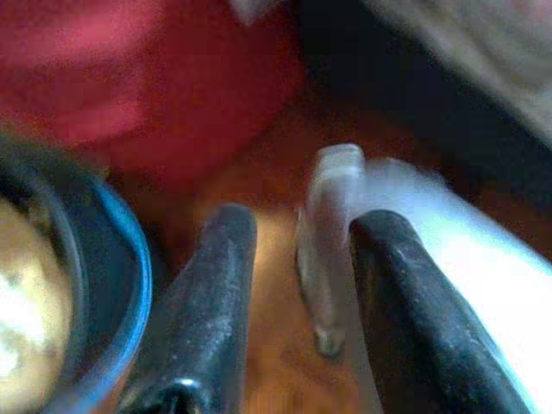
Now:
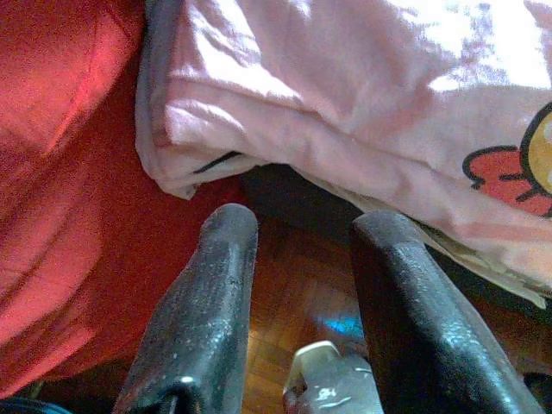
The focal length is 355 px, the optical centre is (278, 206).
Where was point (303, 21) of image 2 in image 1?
out of view
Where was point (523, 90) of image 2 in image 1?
out of view
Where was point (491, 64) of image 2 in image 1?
out of view
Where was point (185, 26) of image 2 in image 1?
out of view
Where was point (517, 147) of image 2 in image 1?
out of view
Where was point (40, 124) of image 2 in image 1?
out of view
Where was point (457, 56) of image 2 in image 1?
out of view
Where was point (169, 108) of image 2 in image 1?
out of view
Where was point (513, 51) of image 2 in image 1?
out of view
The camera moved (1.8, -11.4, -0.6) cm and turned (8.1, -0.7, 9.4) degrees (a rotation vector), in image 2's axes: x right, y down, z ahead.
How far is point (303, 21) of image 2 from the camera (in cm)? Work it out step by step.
In image 1: out of view, so can't triangulate
Depth by eye ~ 20.6 cm
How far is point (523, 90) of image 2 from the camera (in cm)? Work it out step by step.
In image 1: out of view, so can't triangulate
Depth by eye ~ 18.3 cm
